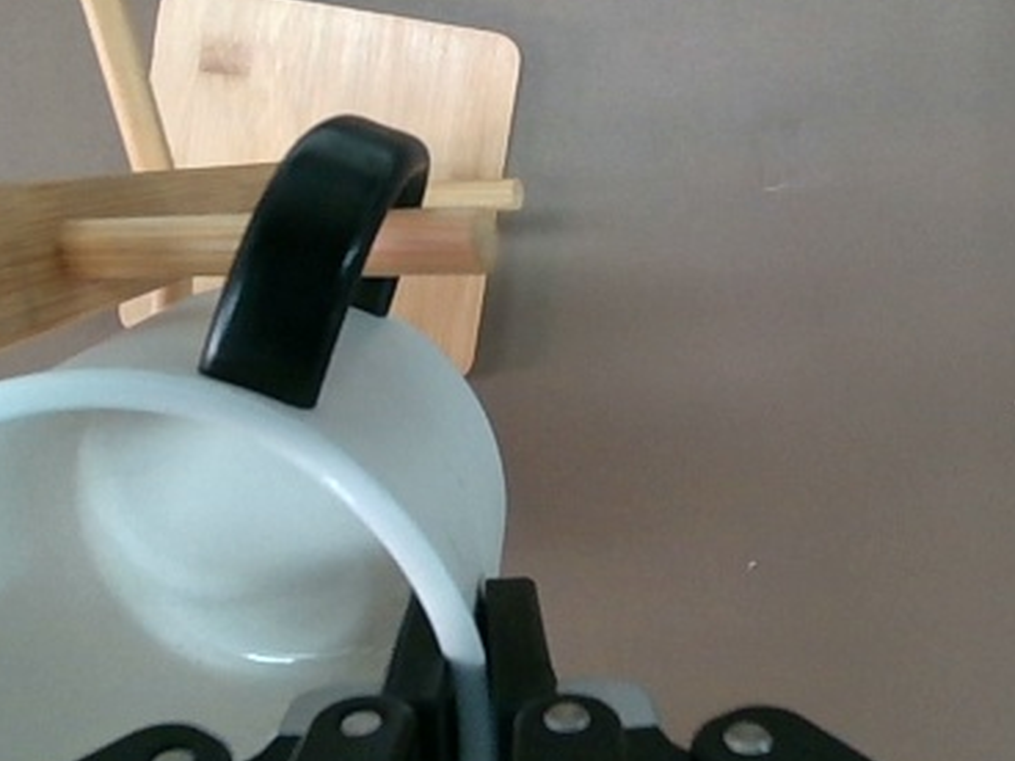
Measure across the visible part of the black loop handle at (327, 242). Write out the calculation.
Actual size ≈ 3.8 cm
Opposite edges: (268, 396), (373, 123)
Size in pixels = √((373 - 268)² + (396 - 123)²) = 292 px
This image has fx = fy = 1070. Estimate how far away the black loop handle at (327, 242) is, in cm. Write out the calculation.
Depth = focal length · actual size / size in pixels = 1070 · 3.8 / 292 = 13.9 cm
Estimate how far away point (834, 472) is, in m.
0.50
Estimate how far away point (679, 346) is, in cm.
49.5
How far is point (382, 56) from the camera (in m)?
0.47
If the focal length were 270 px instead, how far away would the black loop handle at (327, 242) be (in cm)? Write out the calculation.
Depth = focal length · actual size / size in pixels = 270 · 3.8 / 292 = 3.5 cm
